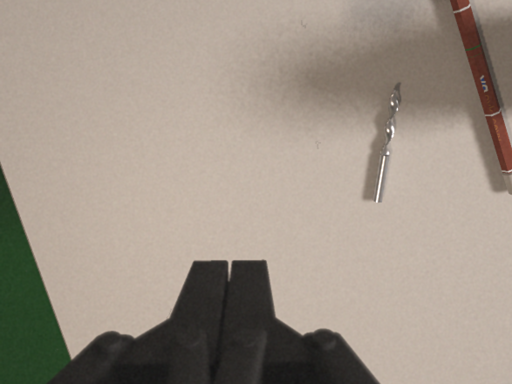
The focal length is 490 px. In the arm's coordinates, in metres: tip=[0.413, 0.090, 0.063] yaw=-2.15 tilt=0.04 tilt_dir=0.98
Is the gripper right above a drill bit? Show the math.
Drill bit: pixel (385, 148)
Where the gripper would land: (257, 149)
Gap right in the picture ≈ 0.062 m
Gap up in the picture ≈ 0.002 m
Picture right, in the arm's axes = (cos(yaw), sin(yaw)) = (cos(-2.15), sin(-2.15)) = (-0.547, -0.837)
Picture up, in the arm's axes = (-sin(yaw), cos(yaw)) = (0.837, -0.547)
Move = gap right × picture right + gap up × picture up = 0.062 × (-0.547, -0.837) + 0.002 × (0.837, -0.547) = (-0.032, -0.053) m
Goal = tip + move = (0.413, 0.090) + (-0.032, -0.053) = (0.381, 0.037) m
Length of the move = √((-0.032)² + (-0.053)²) = 0.062 m
Lined up (within 0.02 m)? 0.062 ≥ 0.02, so no
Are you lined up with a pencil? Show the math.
Pencil: pixel (487, 92)
Where the gripper would land: (257, 149)
Gap right in the picture ≈ 0.103 m
Gap up in the picture ≈ 0.028 m
Picture right, in the arm's axes = (cos(yaw), sin(yaw)) = (cos(-2.15), sin(-2.15)) = (-0.547, -0.837)
Picture up, in the arm's axes = (-sin(yaw), cos(yaw)) = (0.837, -0.547)
Move = gap right × picture right + gap up × picture up = 0.103 × (-0.547, -0.837) + 0.028 × (0.837, -0.547) = (-0.033, -0.102) m
Goal = tip + move = (0.413, 0.090) + (-0.033, -0.102) = (0.380, -0.012) m
Length of the move = √((-0.033)² + (-0.102)²) = 0.107 m
Lined up (within 0.02 m)? 0.107 ≥ 0.02, so no
